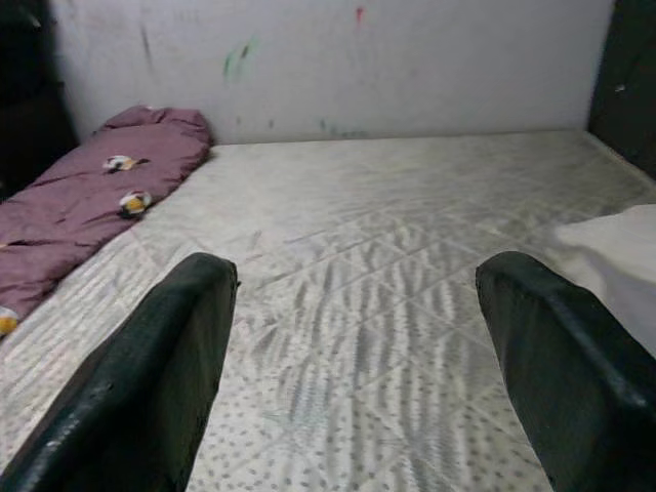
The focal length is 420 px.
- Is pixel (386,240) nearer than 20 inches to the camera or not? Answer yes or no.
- No.
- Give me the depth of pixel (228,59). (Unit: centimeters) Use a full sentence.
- Pixel (228,59) sits 135.0 centimeters from the camera.
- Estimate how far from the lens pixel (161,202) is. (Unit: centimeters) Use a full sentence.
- Relative to the camera, pixel (161,202) sits at a depth of 110.5 centimeters.
